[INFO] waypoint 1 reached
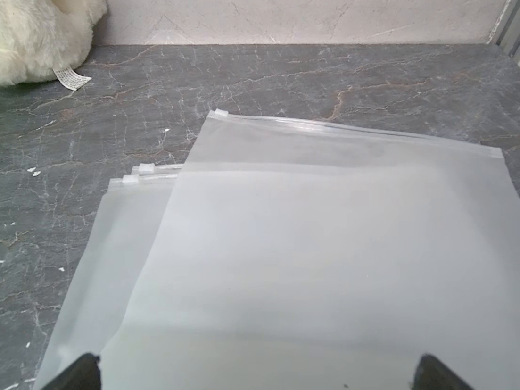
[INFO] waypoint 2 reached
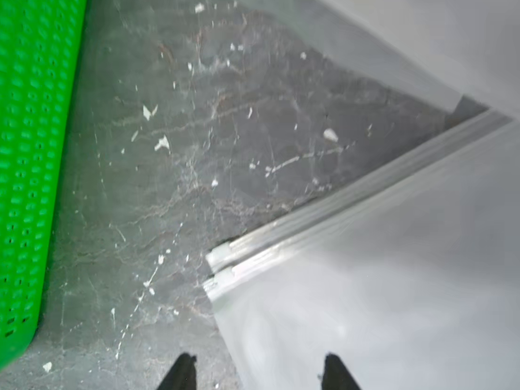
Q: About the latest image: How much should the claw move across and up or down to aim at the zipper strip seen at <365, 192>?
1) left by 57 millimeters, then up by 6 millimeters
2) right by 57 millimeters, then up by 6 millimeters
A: 2
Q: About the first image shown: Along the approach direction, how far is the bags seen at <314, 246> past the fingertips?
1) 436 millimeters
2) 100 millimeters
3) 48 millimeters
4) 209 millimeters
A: 2
